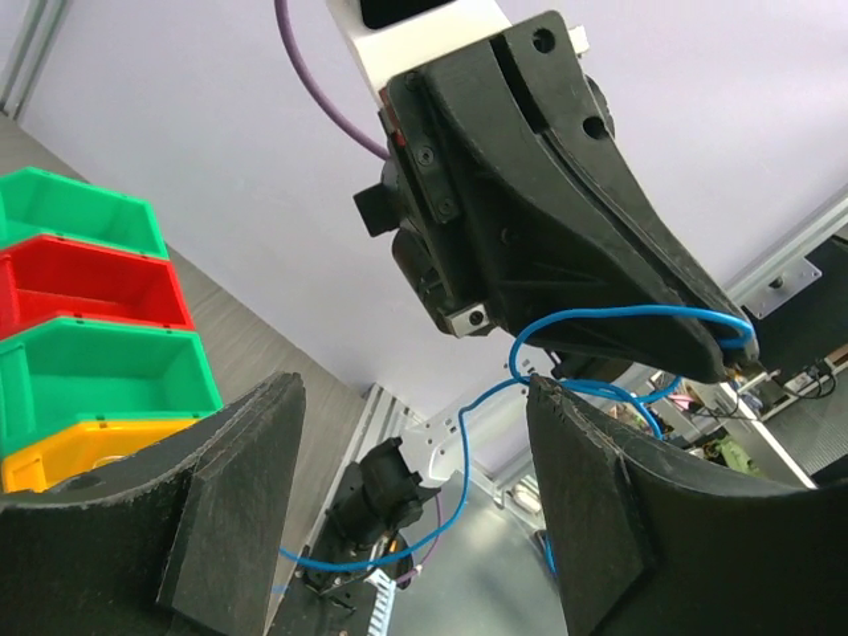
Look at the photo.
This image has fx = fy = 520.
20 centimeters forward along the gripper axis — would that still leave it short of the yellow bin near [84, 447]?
No
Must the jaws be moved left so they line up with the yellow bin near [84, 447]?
Yes
